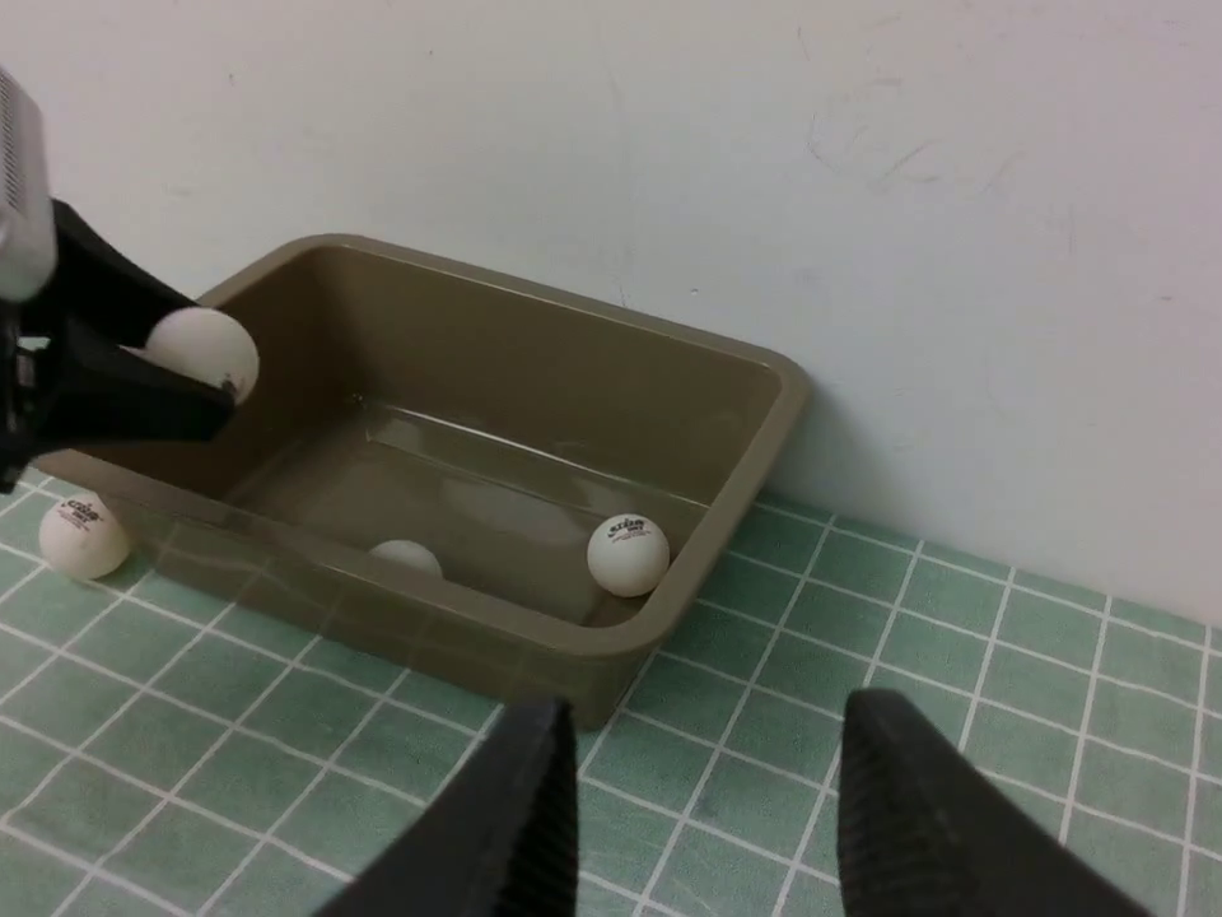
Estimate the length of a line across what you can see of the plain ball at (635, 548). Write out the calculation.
Actual size: about 4.0 cm
Edges: (599, 584), (658, 526)
Apparent size = sqrt((658 - 599)^2 + (584 - 526)^2) = 83 px
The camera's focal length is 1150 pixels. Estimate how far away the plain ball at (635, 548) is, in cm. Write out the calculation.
Depth = focal length * actual size / apparent size = 1150 * 4.0 / 83 = 55.4 cm
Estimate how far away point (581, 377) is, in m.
0.627
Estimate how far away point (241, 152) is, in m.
0.657
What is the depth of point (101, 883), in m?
0.434
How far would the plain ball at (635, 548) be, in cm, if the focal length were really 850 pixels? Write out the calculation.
Depth = focal length * actual size / apparent size = 850 * 4.0 / 83 = 41.0 cm
